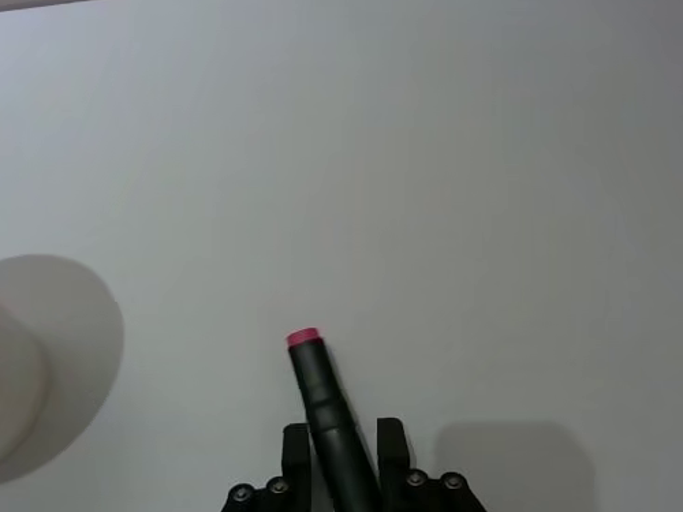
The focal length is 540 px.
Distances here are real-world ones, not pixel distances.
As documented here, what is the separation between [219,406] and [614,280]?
17.3 cm

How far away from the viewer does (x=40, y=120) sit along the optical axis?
0.907 feet

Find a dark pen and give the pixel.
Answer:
(331, 404)

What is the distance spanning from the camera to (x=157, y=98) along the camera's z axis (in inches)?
10.99

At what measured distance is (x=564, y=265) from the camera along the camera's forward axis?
23.3 centimetres

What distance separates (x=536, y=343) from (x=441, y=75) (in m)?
0.147

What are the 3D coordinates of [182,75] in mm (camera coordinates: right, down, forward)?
(-84, -95, 286)

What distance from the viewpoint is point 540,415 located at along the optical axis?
0.664 ft

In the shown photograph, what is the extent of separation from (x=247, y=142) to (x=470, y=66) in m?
0.122

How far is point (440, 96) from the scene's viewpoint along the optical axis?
27.8cm

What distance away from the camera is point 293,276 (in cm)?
23.8

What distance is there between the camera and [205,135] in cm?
26.9

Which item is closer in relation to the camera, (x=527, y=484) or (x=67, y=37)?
(x=527, y=484)

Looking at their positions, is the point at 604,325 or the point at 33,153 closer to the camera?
the point at 604,325

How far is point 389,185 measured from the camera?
25.7 centimetres

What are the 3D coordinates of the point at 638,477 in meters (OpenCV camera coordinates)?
(0.109, 0.081, 0.193)

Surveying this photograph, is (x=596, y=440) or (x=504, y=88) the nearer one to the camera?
(x=596, y=440)
